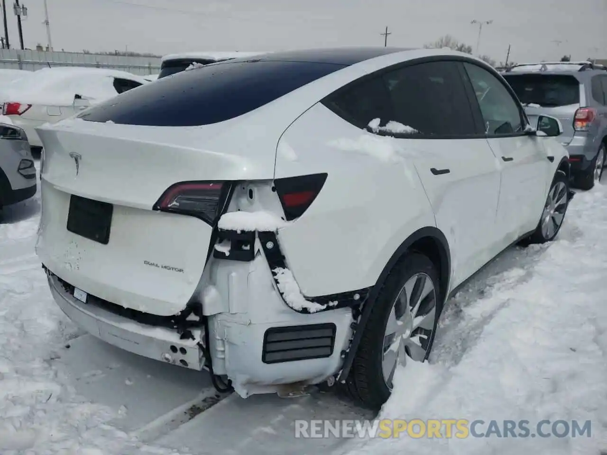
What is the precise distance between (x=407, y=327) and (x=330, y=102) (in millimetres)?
1176

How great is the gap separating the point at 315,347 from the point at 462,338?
139 centimetres

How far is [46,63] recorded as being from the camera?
25781mm

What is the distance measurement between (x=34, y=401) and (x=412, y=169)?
2.15m

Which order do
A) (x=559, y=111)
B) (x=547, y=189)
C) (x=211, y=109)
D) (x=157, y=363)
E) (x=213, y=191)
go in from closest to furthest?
(x=213, y=191) → (x=211, y=109) → (x=157, y=363) → (x=547, y=189) → (x=559, y=111)

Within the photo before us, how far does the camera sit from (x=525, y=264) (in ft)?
14.2

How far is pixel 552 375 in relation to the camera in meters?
2.64

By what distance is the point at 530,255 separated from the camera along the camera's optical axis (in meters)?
4.56

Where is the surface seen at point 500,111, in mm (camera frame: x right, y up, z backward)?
(1460, 863, -3697)

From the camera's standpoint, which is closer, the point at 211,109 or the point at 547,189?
the point at 211,109

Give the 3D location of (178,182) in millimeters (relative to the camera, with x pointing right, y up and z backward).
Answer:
(-466, 168, -1853)

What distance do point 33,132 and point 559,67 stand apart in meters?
8.24

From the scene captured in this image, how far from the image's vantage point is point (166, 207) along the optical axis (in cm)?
186

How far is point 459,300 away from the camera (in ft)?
12.1

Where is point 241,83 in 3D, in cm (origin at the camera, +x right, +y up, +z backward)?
(-31, 71, -245)

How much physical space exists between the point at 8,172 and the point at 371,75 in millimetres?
4183

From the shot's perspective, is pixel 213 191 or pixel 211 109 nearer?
pixel 213 191

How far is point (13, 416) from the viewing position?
7.54 feet

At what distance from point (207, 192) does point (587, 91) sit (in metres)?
6.89

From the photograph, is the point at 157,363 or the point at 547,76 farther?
the point at 547,76

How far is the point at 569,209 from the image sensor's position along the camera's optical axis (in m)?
6.23

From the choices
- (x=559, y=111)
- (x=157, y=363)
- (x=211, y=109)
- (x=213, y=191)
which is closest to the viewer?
(x=213, y=191)

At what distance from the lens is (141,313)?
205 centimetres
